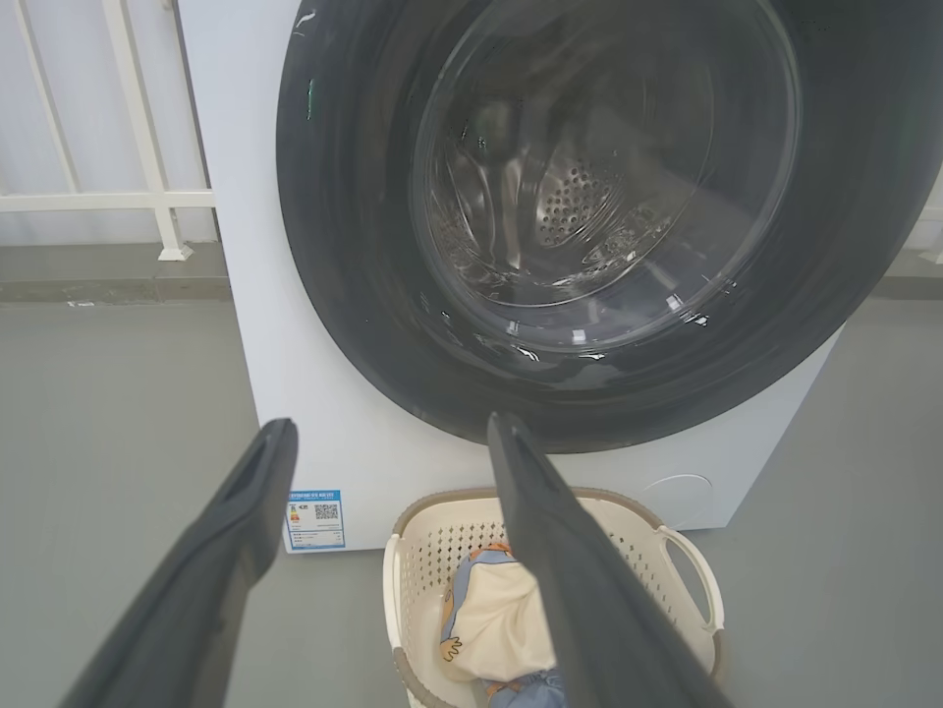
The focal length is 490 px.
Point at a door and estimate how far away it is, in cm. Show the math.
Location: (349, 247)
Edge pixels: (284, 227), (913, 227)
Apparent size = 913 - 284 = 629 px
Physical size ~ 45.7 cm
Distance = focal length * physical size / apparent size = 490 * 45.7 / 629 = 35.6 cm
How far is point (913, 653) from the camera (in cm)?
49.7
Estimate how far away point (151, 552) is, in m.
0.578
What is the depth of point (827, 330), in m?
0.394
